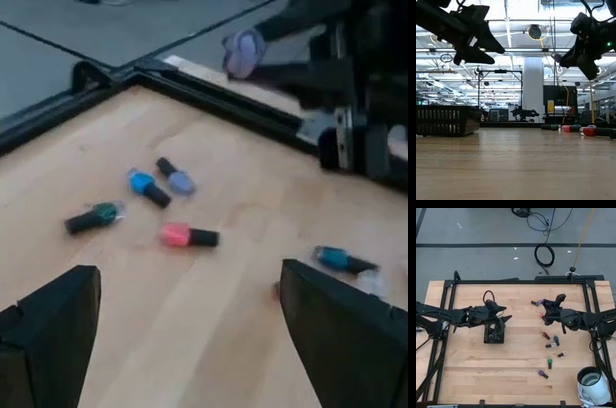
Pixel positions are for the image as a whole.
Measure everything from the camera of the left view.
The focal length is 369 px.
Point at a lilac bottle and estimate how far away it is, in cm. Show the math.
Location: (243, 51)
Opposite edges: (244, 31), (244, 78)
Apparent size = 78 - 31 = 47 px
True size ≈ 2.9 cm
Distance = focal length × true size / apparent size = 369 × 2.9 / 47 = 22.8 cm
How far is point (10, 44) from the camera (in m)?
2.797
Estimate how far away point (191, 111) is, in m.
0.591
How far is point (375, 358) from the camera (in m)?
0.066
